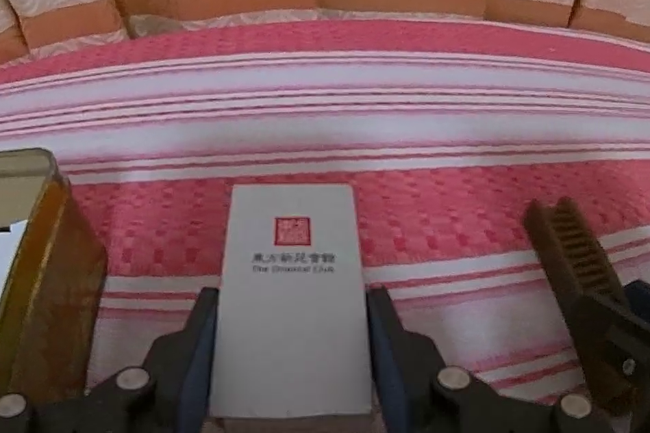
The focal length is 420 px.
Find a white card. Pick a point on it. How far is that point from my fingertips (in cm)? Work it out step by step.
Where the fingertips would meet: pixel (292, 303), depth: about 13.1 cm
White card: pixel (291, 354), depth: about 10.0 cm
Forward = object depth - fingertip depth = 10.0 - 13.1 = -3.1 cm
Right of the fingertips: about 0.0 cm
Down from the fingertips: about 0.6 cm
Total distance = sqrt(forward^2 + right^2 + down^2) = sqrt((-3.1)^2 + 0.0^2 + 0.6^2) = 3.2 cm
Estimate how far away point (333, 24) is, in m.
0.30
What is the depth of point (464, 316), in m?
0.14
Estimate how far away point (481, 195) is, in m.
0.18
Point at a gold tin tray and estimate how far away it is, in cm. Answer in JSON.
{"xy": [40, 339], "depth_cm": 9.7}
